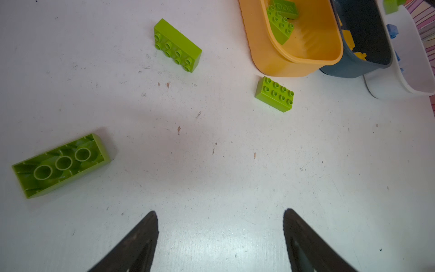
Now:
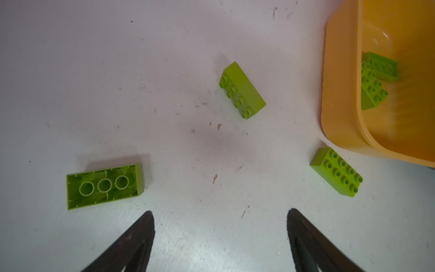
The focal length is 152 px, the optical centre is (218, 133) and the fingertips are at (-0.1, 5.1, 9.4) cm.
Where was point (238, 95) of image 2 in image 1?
[175, 48]
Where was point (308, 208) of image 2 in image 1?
[263, 129]
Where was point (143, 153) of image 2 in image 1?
[98, 128]
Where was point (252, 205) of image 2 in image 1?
[218, 142]
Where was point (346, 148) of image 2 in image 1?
[277, 75]
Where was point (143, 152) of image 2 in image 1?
[98, 127]
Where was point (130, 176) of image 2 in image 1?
[90, 146]
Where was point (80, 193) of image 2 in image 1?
[36, 178]
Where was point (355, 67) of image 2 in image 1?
[261, 6]
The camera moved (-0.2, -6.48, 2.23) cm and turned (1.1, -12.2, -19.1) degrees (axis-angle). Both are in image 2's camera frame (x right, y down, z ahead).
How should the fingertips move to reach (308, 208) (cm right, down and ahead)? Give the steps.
In image 1: (263, 129)
Lens distortion: small, but non-square pixels can throw off triangulation
Estimated depth ≈ 21.4 cm
Right of the camera ≈ 12.7 cm
Down from the camera ≈ 9.9 cm
Offset = (right, down, depth) - fingertips = (12.7, 9.9, 21.4) - (-0.1, 5.1, 9.4) = (12.8, 4.8, 12.0) cm
If I closed now, would that point be between the fingertips? no
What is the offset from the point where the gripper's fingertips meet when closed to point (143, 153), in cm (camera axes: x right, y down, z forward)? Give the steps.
In image 1: (98, 128)
Lens distortion: small
With the camera's turn undone = (98, 128) rotated by (-1.1, 12.2, 19.1) degrees = (150, 102)
Disparity in y = 102 - 153 = -51 px
Pixels from centre = 102 - 133 = -31 px
Depth = (focal length · move down - pixels from centre · move ahead) / disparity = (152 · (-6.48) - (-31) · 2.23) / (-51) = (-984.96 - (-69.13)) / (-51) = -915.83 / (-51) = 18.0 cm
Right of the camera ≈ -9.0 cm
Down from the camera ≈ 2.2 cm
Offset = (right, down, depth) - fingertips = (-9.0, 2.2, 18.0) - (-0.1, 5.1, 9.4) = (-8.9, -2.9, 8.6) cm
If I closed now, would that point be between the fingertips? no
